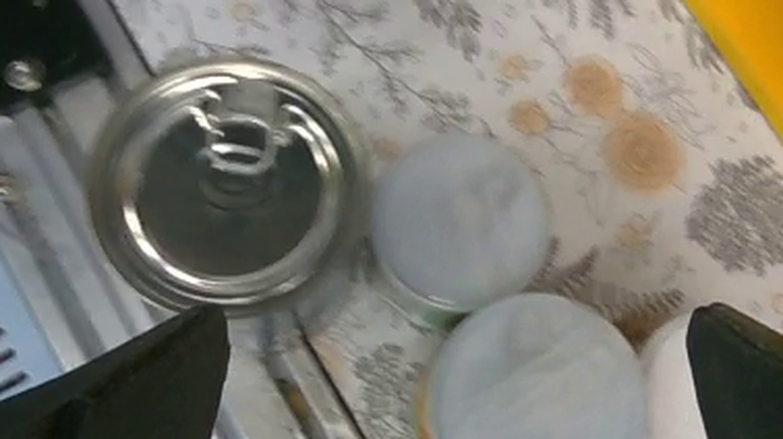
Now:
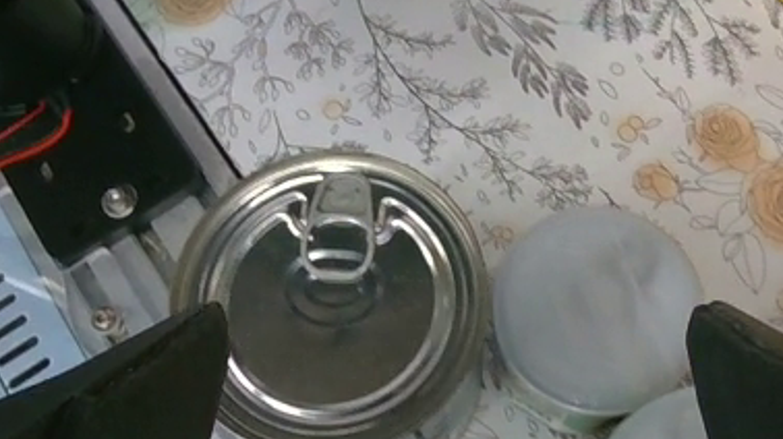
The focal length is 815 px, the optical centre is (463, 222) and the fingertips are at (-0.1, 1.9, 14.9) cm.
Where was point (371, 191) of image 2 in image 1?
[276, 97]
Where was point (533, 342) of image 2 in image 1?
[404, 245]
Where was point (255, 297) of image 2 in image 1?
[163, 178]
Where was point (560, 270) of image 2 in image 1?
[434, 185]
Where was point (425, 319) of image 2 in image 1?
[311, 214]
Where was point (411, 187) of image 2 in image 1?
[312, 98]
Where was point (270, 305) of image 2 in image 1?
[176, 187]
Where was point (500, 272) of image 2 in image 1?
[382, 181]
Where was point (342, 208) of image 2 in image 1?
[249, 109]
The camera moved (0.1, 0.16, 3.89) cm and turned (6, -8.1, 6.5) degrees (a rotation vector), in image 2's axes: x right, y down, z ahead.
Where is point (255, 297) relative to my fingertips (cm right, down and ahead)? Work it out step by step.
Same point in image 1: (163, 178)
Lens distortion: small
Without the rotation = (163, 178) rotated by (-6, 8.1, -6.5) degrees = (289, 290)
Shift in x = 289 - 255 = 34 px
Pixels from centre = 289 - 463 = -174 px
Depth = (focal length × move right - pixels from centre × move ahead) / shift = (815 × 0.1 - (-174) × 3.89) / 34 = (81.5 - (-676.86)) / 34 = 758.36 / 34 = 22.3 cm
Right of the camera = (x - centre x) × depth / focal length = (255 - 463) × 22.3 / 815 = -5.7 cm
Down from the camera = (y - centre y) × depth / focal length = (297 - 222) × 22.3 / 815 = 2.1 cm
From the fingertips = (right, down, depth) - fingertips = (-5.7, 2.1, 22.3) - (-0.1, 1.9, 14.9) = (-5.6, 0.2, 7.4) cm
Between the fingers? no
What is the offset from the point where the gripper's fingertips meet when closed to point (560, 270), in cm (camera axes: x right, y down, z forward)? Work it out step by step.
Same point in image 1: (434, 185)
Lens distortion: small, but the shift is too small to rely on once the turn is undone
Depth by eye ≈ 26.1 cm
Right of the camera = (x - centre x) × depth / focal length = (560 - 463) × 26.1 / 815 = 3.1 cm
Down from the camera = (y - centre y) × depth / focal length = (270 - 222) × 26.1 / 815 = 1.5 cm
From the fingertips = (right, down, depth) - fingertips = (3.1, 1.5, 26.1) - (-0.1, 1.9, 14.9) = (3.2, -0.4, 11.2) cm
Between the fingers? no
